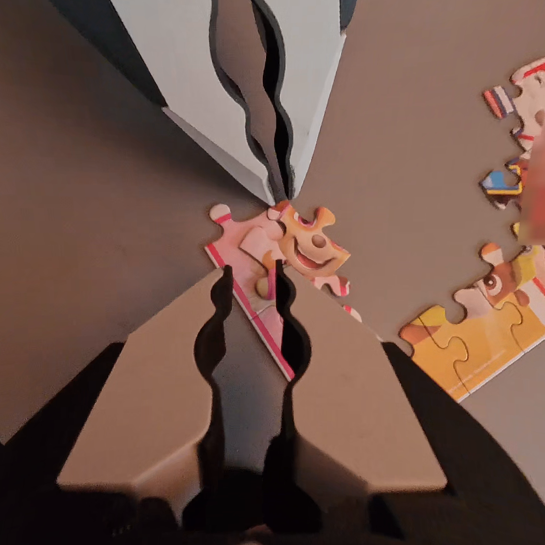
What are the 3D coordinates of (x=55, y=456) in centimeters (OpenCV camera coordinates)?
(-3.8, 3.3, 6.2)

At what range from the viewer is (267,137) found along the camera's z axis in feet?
0.61

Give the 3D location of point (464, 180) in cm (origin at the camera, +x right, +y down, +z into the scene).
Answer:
(9.3, -4.3, 19.4)

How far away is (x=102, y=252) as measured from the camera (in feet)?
0.52

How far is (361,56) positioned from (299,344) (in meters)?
0.17

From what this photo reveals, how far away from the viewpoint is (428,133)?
198 millimetres

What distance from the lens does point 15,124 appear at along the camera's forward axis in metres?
0.17

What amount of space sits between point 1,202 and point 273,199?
11.6 cm

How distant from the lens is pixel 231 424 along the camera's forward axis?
14.9cm

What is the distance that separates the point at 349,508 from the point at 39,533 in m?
0.05

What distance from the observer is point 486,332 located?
0.575 feet

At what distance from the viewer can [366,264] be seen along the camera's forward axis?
0.18 meters

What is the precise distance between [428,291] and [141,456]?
0.490 feet

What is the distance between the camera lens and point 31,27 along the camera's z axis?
0.18 meters

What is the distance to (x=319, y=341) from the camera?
3.69 inches

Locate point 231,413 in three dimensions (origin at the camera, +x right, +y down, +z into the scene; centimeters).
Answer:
(-1.7, 5.9, 15.0)
